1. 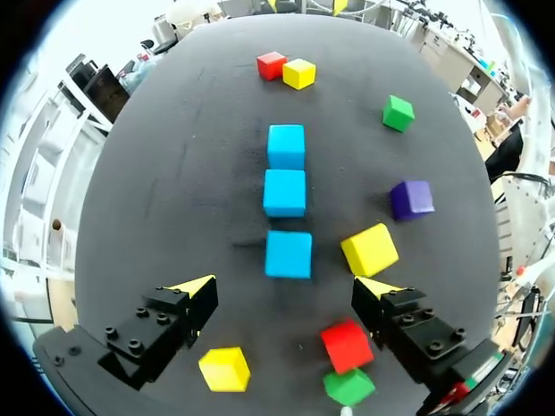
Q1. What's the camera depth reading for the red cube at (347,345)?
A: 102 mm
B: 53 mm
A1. A: 102 mm

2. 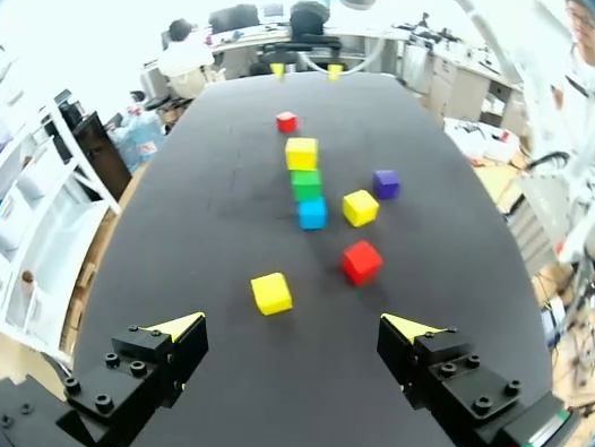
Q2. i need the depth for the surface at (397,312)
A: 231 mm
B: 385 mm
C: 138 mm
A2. A: 231 mm

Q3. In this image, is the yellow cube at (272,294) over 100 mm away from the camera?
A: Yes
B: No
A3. A: Yes

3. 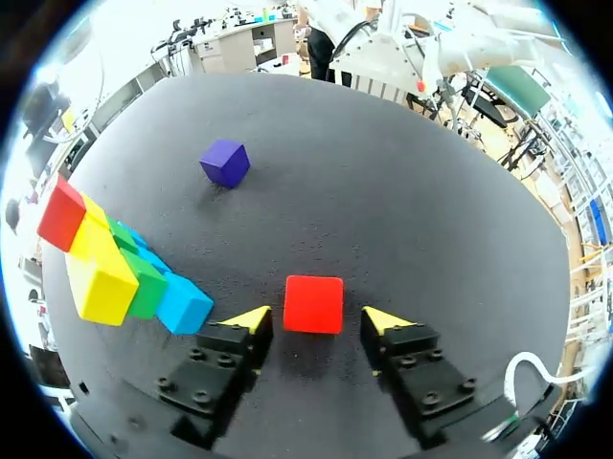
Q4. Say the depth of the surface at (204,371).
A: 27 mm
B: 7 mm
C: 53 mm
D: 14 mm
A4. C: 53 mm

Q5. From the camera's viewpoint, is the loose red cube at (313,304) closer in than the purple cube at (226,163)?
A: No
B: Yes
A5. B: Yes

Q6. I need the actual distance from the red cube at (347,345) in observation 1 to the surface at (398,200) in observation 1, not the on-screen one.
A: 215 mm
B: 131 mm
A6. B: 131 mm

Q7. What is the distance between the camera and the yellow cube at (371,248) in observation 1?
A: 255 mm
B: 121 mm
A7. B: 121 mm

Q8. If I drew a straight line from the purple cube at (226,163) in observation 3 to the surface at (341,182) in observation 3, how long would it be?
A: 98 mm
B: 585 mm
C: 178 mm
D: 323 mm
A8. A: 98 mm

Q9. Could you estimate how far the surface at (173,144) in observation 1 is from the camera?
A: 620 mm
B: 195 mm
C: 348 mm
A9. B: 195 mm

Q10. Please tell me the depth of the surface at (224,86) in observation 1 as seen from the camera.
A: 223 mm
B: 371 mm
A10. A: 223 mm

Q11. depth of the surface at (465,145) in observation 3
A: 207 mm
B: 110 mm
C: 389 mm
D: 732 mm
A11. A: 207 mm

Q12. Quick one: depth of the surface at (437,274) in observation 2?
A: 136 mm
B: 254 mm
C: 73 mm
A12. B: 254 mm

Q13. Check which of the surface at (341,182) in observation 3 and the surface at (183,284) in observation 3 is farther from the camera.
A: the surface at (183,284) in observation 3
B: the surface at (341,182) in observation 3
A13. B: the surface at (341,182) in observation 3

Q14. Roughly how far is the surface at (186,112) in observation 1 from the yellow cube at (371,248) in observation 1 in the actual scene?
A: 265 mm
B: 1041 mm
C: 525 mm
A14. A: 265 mm

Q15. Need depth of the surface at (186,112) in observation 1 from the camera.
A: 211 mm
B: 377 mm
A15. A: 211 mm

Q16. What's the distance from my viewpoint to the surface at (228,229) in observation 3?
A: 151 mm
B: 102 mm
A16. A: 151 mm

